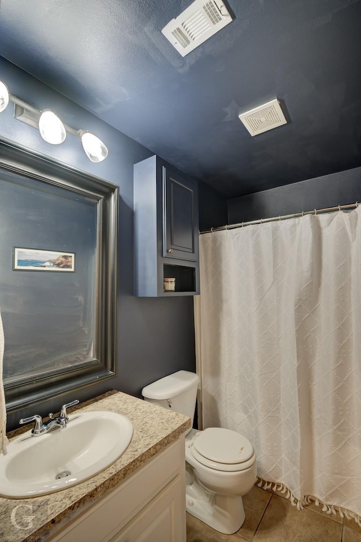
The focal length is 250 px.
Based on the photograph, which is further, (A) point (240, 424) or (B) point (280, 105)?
(A) point (240, 424)

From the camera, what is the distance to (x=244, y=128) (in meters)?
1.47

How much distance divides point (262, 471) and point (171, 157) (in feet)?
7.45

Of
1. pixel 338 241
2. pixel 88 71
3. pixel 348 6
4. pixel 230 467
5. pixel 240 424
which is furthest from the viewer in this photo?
pixel 240 424

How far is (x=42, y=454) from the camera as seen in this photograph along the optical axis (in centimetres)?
91

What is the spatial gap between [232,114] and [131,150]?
640 millimetres

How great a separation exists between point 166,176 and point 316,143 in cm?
101

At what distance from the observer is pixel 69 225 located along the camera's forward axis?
1198 millimetres

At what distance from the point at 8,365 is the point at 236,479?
1216mm

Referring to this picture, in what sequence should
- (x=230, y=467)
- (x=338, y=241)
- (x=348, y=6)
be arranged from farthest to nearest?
(x=338, y=241)
(x=230, y=467)
(x=348, y=6)

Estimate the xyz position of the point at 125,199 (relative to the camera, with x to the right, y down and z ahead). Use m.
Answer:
(-0.33, -0.43, 1.51)

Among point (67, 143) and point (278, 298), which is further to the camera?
point (278, 298)

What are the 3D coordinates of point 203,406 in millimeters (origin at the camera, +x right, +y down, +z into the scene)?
(185, 1071, 1968)

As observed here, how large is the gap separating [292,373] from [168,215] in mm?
1269

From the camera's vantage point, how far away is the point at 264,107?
1.30 metres

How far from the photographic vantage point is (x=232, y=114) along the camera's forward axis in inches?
53.5

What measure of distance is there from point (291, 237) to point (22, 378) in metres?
1.67

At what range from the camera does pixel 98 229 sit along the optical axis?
4.33 feet

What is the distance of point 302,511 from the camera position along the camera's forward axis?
1.48m

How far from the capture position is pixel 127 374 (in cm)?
147

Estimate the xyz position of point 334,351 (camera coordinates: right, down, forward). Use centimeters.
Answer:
(92, 48, 149)

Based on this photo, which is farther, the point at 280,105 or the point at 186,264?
the point at 186,264

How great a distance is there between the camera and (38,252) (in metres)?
1.07
